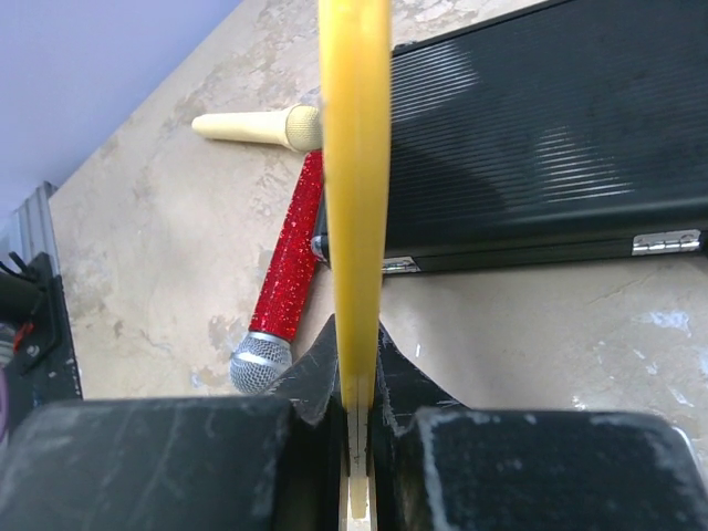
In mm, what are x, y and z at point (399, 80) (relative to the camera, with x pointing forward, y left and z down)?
(364, -31, -161)

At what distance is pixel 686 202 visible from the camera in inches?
8.81

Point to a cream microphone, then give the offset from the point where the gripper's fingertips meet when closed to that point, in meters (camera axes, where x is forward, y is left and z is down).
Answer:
(256,126), offset (0.332, 0.117, -0.180)

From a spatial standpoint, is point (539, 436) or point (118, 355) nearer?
point (539, 436)

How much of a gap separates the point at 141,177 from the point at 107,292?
7.21 inches

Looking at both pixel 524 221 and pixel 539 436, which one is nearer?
pixel 539 436

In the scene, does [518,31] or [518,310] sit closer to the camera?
[518,310]

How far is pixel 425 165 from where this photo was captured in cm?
31.3

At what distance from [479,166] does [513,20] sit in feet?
0.45

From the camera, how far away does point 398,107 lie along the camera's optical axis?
350mm

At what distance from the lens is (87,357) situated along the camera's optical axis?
511 millimetres

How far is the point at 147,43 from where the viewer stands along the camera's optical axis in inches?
27.95

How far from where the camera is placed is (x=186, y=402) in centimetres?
3.4

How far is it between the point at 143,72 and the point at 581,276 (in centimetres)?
76.2

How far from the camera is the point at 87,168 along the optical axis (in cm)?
73.2

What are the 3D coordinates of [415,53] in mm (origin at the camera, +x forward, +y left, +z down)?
(368, -45, -186)

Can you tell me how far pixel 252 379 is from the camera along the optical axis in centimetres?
33.2

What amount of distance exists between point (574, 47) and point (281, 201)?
11.74 inches
